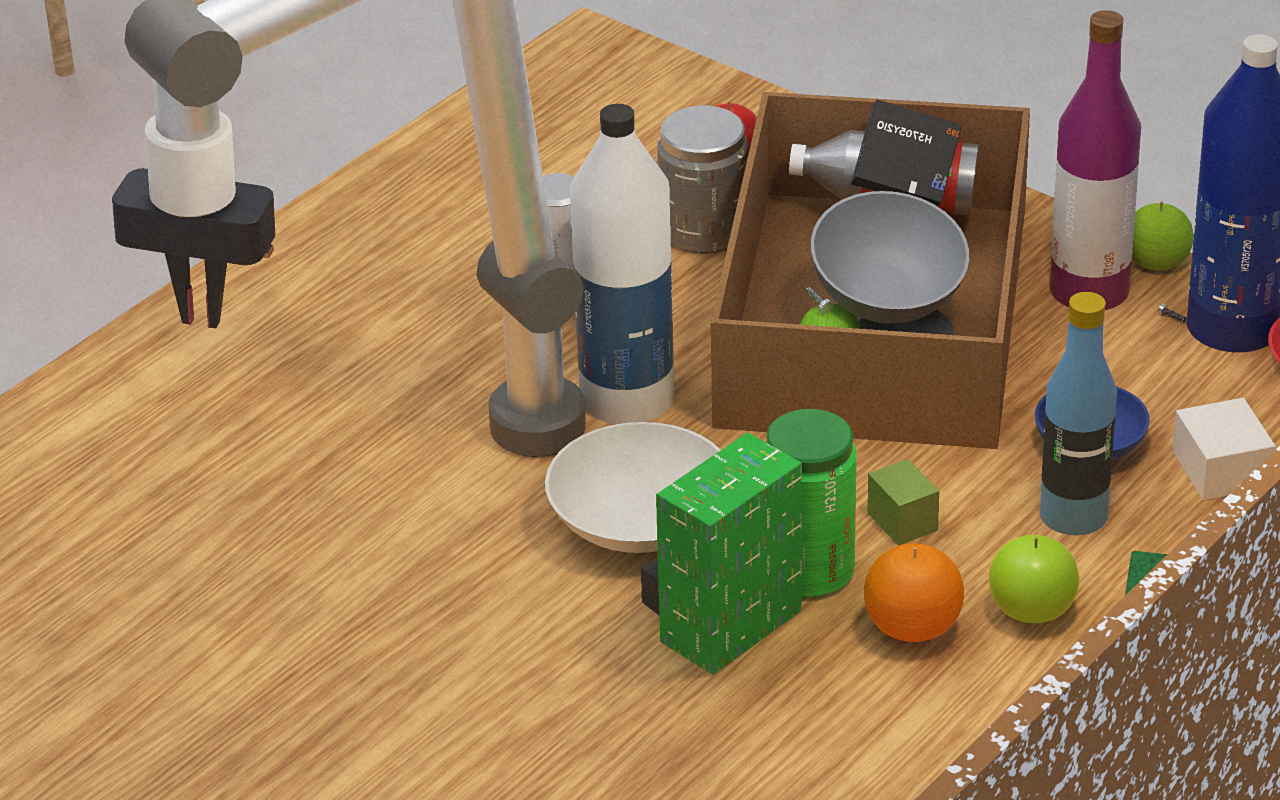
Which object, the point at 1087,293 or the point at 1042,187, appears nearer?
the point at 1087,293

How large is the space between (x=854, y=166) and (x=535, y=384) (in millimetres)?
430

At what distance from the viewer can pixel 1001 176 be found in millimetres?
3468

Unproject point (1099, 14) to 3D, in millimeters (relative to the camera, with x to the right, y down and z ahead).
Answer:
(416, -349, 3212)

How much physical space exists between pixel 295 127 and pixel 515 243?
1.925 m

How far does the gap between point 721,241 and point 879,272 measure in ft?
0.633

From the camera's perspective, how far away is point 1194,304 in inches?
130.12

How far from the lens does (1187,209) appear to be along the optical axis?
15.542ft

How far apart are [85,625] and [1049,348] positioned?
0.934 meters

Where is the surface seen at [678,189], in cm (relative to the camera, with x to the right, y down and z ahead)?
(3.7, -20.2, 340.7)

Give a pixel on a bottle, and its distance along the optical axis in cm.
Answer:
(623, 276), 313.9 cm

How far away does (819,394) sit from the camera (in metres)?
3.192

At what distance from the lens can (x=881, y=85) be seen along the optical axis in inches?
196.71

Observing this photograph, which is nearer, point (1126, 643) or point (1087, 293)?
point (1126, 643)

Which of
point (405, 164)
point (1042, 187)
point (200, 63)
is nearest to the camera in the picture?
point (200, 63)

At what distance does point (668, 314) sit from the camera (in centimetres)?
319.8

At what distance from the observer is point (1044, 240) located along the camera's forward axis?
345.4 centimetres

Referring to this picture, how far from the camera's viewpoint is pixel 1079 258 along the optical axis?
3326 millimetres
